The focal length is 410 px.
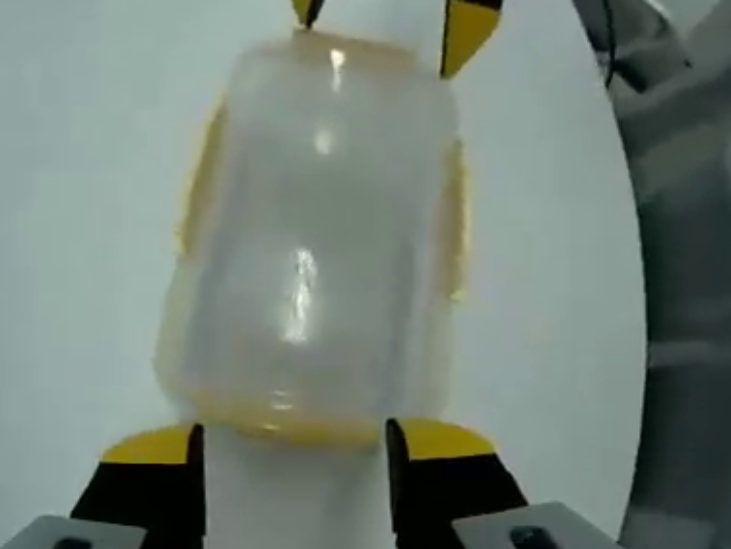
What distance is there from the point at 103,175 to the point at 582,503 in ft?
1.265

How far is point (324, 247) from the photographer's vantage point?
22.9 centimetres

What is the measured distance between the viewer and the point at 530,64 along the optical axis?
0.296m

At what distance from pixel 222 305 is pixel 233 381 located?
0.041 meters

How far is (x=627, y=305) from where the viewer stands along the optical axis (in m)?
0.262

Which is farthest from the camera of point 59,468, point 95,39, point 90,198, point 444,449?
point 95,39

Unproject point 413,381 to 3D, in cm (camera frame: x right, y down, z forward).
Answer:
(2.8, 5.9, 22.3)

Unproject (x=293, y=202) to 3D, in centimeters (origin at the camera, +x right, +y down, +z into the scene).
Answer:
(-4.1, -4.1, 23.2)

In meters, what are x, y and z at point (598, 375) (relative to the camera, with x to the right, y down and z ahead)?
(0.162, 0.072, 0.246)

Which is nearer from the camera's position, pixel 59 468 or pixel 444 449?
pixel 444 449

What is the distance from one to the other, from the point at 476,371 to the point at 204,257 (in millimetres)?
167

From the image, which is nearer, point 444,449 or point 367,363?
point 444,449

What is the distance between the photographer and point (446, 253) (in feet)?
0.796

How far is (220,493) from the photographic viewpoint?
19.0 centimetres

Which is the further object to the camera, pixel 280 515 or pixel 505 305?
pixel 505 305

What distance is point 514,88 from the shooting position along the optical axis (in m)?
0.285

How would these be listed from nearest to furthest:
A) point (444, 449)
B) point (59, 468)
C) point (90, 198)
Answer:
point (444, 449)
point (59, 468)
point (90, 198)

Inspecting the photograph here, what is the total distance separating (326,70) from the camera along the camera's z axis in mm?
256

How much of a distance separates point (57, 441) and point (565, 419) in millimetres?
309

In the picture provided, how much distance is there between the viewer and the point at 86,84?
0.222 metres

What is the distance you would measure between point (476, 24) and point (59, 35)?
0.322 metres

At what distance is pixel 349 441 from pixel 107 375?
137 millimetres

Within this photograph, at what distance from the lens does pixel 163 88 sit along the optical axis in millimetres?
232
